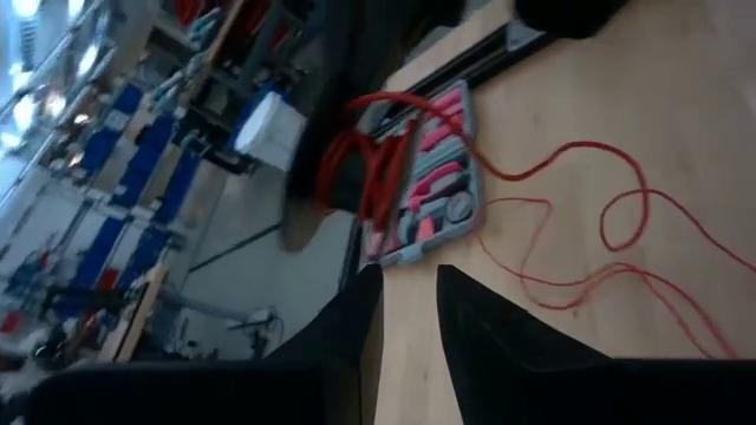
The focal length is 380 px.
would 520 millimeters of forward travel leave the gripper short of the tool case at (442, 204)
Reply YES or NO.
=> NO
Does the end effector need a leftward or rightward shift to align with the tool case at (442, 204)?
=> right
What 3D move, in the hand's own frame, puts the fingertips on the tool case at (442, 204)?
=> 68 millimeters to the right, 99 millimeters down, 369 millimeters forward
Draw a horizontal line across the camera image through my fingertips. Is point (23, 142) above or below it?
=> above
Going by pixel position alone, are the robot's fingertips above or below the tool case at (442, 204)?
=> below
